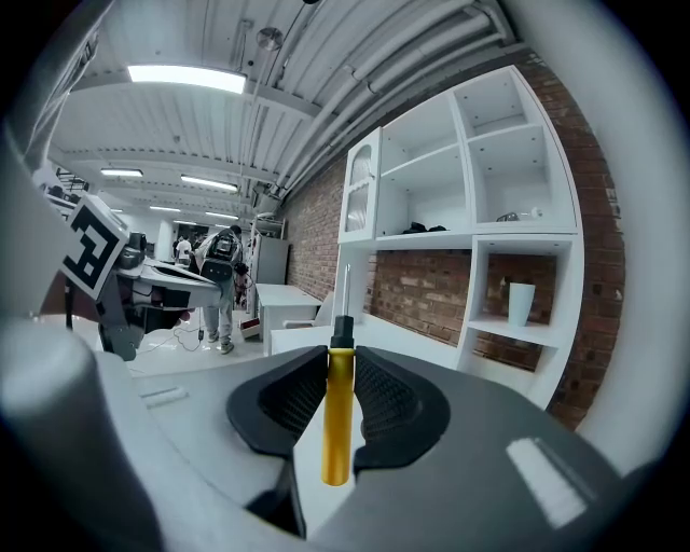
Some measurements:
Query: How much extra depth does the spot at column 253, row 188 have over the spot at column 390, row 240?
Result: 253.2 centimetres.
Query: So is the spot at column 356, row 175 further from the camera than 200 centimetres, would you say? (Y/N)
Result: N.
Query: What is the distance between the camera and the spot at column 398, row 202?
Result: 79.3 centimetres.
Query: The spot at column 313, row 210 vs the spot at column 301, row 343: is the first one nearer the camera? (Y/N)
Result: N.
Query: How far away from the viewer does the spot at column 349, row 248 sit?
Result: 100.2 centimetres.
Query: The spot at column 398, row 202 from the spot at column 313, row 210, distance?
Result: 161.6 centimetres.
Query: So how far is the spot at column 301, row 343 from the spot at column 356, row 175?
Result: 95.2 centimetres.
